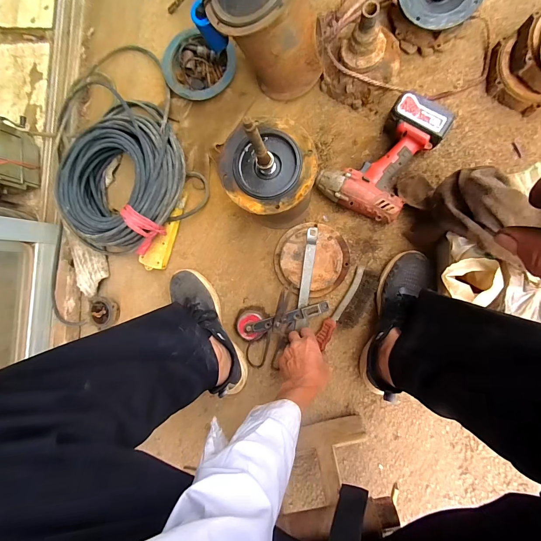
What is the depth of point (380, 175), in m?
0.556
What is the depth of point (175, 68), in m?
0.645
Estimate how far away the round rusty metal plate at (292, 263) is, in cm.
64.0
